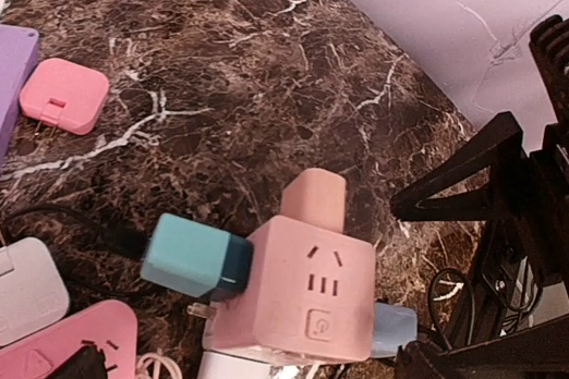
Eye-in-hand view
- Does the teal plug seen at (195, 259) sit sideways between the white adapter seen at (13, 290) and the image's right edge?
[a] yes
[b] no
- a
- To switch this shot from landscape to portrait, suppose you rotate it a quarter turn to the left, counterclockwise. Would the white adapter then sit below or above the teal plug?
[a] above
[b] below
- b
